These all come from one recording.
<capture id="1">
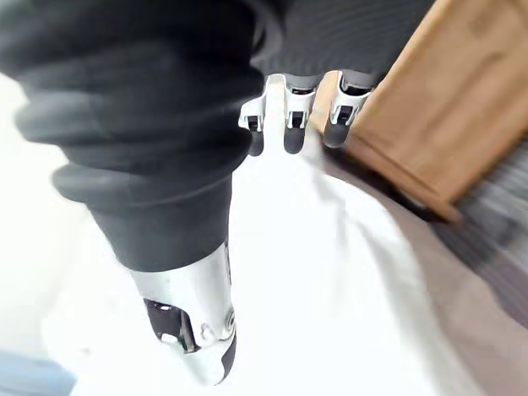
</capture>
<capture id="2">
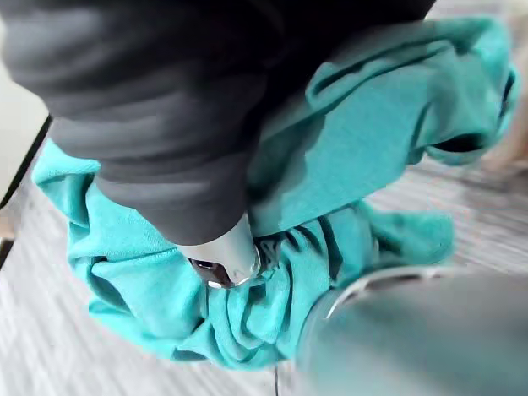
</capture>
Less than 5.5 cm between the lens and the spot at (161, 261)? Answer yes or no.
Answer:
No.
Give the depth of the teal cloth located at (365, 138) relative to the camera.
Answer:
7.9 cm.
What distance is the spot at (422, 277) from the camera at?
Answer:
11.6 cm.
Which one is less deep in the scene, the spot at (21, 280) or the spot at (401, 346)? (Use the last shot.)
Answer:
The spot at (401, 346).
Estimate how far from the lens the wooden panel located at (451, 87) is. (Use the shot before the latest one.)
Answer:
47.8 cm.
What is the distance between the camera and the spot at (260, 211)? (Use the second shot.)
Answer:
9.0 cm.
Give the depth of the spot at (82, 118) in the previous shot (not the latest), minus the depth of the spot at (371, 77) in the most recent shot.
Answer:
-2.8 cm.
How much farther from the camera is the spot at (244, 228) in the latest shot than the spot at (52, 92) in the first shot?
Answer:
2.7 cm.
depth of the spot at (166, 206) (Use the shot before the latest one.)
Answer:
6.1 cm.
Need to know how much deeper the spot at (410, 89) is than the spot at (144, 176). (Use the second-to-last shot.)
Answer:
40.9 cm.
